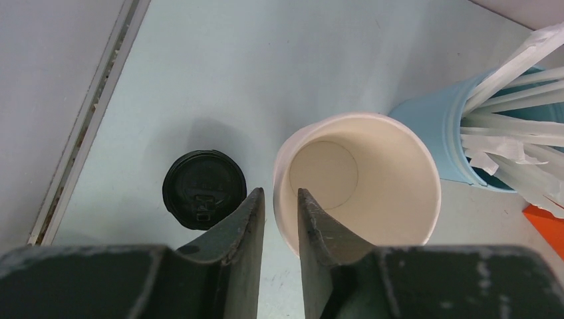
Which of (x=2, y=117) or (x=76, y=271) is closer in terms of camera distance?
(x=76, y=271)

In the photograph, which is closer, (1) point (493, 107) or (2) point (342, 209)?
(2) point (342, 209)

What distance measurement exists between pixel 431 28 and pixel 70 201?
0.527 meters

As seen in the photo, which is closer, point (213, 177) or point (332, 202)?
point (332, 202)

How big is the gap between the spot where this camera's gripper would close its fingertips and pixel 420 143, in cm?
7.9

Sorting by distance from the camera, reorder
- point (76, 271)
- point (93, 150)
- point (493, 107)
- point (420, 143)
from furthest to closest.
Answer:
point (93, 150)
point (493, 107)
point (420, 143)
point (76, 271)

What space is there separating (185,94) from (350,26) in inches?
9.24

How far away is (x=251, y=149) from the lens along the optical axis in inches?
14.73

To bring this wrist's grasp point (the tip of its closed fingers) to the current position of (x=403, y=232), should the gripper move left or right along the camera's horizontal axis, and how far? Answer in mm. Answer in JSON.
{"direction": "right", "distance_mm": 73}

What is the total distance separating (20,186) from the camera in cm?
35.7

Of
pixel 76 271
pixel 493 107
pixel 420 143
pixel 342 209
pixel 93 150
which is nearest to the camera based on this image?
pixel 76 271

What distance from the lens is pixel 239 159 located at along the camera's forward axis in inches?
14.72

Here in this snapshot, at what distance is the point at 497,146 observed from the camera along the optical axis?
0.594 feet

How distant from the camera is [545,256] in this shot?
400 millimetres

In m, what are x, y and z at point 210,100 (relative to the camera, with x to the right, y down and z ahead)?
(-0.094, -0.078, 0.369)

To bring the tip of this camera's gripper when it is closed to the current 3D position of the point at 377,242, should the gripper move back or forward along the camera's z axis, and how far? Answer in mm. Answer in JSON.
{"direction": "forward", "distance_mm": 29}

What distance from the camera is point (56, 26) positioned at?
0.313 m

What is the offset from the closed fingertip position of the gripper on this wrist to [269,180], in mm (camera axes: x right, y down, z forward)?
(-16, 8, 226)

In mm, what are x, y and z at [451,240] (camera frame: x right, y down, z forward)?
(232, 111, 393)

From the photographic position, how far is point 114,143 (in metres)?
0.365

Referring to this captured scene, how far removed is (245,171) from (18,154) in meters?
0.268

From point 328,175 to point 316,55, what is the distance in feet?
0.644

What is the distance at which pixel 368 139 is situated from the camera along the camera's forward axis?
181 millimetres

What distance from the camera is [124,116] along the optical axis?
0.365 metres

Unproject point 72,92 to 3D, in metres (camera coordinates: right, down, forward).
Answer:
(-0.278, -0.089, 0.372)

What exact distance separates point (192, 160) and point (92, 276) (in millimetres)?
313

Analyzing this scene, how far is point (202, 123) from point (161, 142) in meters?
0.057
